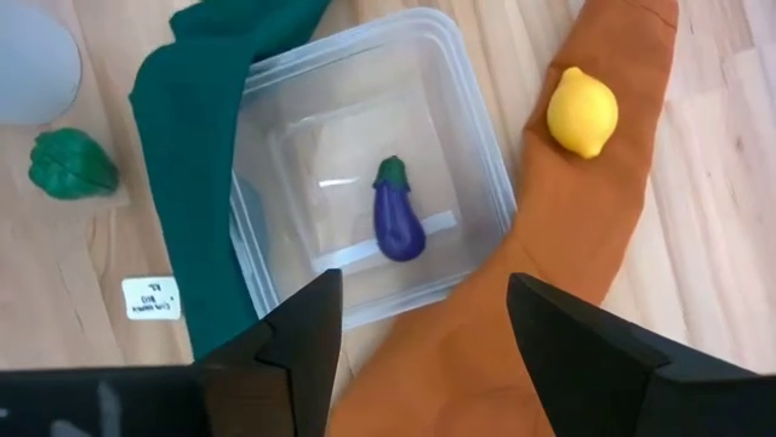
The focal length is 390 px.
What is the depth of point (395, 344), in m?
0.259
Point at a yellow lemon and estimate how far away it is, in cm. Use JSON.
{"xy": [583, 102], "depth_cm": 25.9}
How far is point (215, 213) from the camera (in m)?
0.234
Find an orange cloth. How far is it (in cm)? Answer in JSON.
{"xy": [443, 386], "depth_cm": 27.4}
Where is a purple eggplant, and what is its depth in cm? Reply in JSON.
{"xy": [400, 234], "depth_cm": 27.3}
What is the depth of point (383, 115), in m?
0.300
